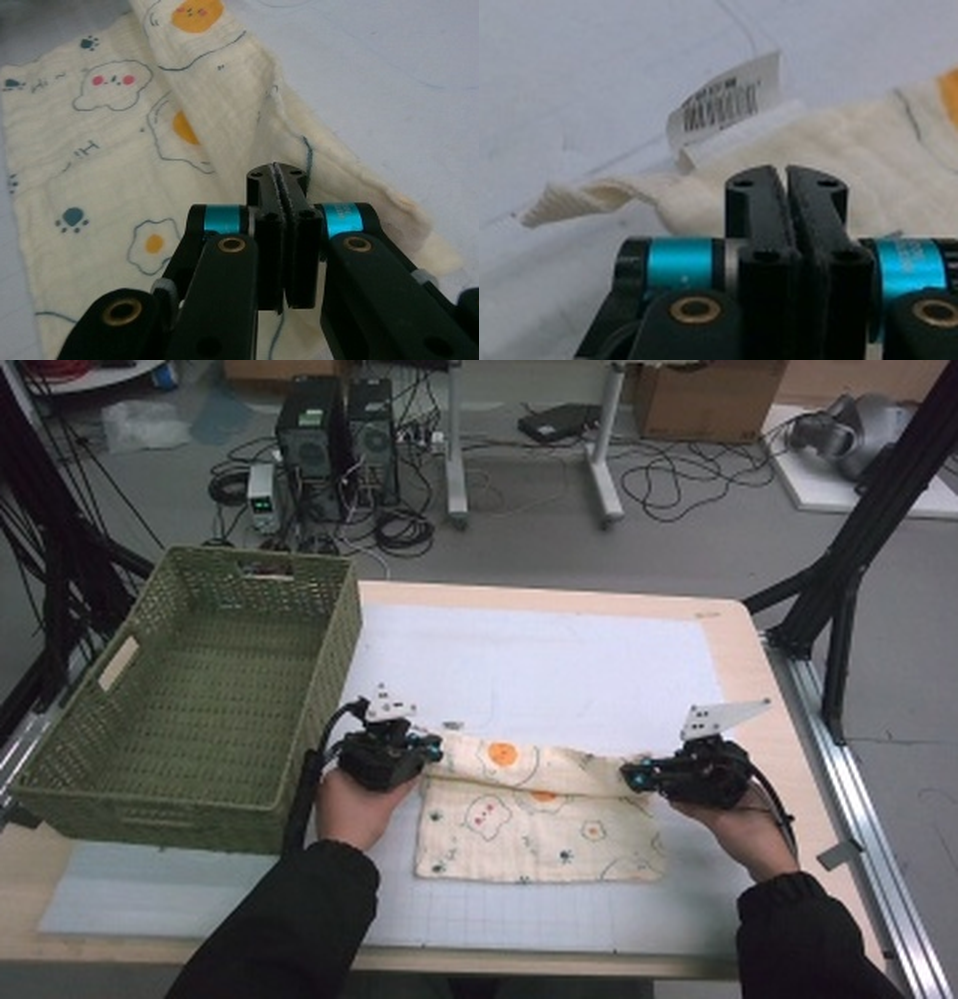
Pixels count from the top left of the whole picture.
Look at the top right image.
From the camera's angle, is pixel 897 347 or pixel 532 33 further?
pixel 532 33

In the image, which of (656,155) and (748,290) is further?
(656,155)

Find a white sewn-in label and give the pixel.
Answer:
[729,109]

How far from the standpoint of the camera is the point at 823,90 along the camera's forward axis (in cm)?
19.5

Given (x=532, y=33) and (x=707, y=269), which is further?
(x=532, y=33)

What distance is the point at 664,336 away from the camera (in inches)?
2.62

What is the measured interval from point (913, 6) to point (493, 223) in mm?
173

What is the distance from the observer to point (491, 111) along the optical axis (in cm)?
17.2

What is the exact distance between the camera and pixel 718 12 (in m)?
0.211

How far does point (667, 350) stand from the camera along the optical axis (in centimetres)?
6.4

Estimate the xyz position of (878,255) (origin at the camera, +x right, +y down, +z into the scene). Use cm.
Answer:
(2.3, 1.1, 8.3)

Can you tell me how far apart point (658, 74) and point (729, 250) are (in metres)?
0.115

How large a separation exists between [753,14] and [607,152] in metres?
0.080

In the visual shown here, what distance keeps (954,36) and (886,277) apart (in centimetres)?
16.9

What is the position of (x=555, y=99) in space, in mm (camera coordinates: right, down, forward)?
(-49, -25, 179)

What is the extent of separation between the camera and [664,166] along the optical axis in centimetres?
17.0

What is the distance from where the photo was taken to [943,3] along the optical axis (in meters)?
0.232

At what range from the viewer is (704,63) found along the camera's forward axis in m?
0.195
